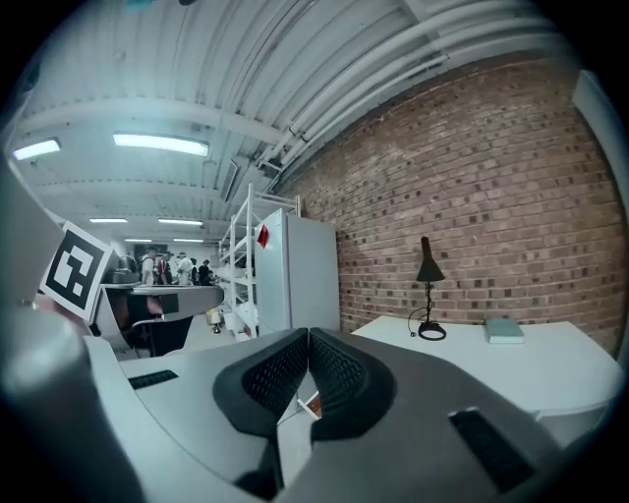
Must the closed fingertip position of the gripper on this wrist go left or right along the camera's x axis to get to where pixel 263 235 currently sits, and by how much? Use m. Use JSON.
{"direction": "left", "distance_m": 0.344}

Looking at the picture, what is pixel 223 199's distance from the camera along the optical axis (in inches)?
97.95

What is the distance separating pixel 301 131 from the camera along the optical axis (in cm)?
129.0

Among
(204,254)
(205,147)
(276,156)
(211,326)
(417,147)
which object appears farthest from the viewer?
(204,254)

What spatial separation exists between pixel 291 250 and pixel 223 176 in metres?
2.320

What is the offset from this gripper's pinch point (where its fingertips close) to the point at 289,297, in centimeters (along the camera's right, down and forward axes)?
(-13.3, 21.4, 79.4)

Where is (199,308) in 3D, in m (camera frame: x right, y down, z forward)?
(-0.126, 0.061, 0.138)

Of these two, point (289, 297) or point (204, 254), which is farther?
point (204, 254)

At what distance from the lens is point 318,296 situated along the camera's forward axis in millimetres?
1050

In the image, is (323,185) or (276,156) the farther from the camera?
(276,156)

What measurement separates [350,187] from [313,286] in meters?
0.886

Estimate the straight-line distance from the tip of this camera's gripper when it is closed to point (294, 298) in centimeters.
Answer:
84.8

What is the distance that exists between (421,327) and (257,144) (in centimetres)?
251.4

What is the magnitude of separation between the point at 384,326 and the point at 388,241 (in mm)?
554

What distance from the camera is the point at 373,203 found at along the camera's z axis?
1.034 meters

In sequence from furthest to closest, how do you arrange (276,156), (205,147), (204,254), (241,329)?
(204,254), (241,329), (276,156), (205,147)

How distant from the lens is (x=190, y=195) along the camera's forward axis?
7.802 feet

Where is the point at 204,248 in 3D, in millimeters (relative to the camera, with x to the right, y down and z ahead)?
(-3732, -219, 4545)

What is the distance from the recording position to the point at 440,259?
0.697 metres

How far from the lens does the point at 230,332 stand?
2.209 metres

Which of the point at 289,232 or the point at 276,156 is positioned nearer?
the point at 289,232

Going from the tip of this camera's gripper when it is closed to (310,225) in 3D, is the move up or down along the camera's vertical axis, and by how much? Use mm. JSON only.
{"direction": "up", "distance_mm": 262}

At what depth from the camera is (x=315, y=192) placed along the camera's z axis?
154.2cm

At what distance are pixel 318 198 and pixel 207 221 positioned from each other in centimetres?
380.5

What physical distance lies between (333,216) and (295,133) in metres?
0.924

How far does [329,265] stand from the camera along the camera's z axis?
3.784ft

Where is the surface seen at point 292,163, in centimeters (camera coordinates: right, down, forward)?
(-26.8, -124.5, 184.7)
